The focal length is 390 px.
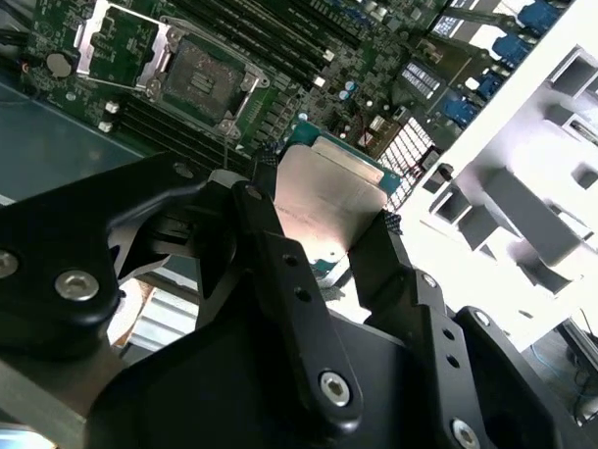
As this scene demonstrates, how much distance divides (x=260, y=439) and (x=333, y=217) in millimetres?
98

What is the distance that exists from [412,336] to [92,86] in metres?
0.362

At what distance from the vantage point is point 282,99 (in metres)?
0.345

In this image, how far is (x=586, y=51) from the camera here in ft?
1.030

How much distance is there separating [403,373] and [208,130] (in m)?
0.325

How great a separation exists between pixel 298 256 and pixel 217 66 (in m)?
0.294

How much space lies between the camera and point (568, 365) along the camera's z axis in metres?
1.871

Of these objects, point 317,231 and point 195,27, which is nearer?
point 317,231

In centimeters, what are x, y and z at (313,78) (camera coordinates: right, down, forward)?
(1.2, -12.5, 33.4)

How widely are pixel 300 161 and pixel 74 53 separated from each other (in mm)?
304

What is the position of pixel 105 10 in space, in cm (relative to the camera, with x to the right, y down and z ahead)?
(-13.8, -15.3, 27.3)

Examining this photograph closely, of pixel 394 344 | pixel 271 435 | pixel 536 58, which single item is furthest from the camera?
pixel 536 58

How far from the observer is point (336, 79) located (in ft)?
1.119

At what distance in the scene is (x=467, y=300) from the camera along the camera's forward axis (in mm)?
506

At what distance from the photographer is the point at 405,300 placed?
11.0 cm

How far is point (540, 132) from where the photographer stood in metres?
0.381

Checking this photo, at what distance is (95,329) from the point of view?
6.1 cm

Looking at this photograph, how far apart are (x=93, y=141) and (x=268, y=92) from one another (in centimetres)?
16.6

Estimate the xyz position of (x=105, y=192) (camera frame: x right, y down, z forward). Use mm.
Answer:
(-42, -7, 84)

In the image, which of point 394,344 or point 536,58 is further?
point 536,58

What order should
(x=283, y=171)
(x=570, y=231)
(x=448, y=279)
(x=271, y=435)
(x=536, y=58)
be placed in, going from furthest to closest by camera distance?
(x=448, y=279), (x=570, y=231), (x=536, y=58), (x=283, y=171), (x=271, y=435)

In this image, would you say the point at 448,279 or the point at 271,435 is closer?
the point at 271,435

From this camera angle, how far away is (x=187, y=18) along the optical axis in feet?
1.038
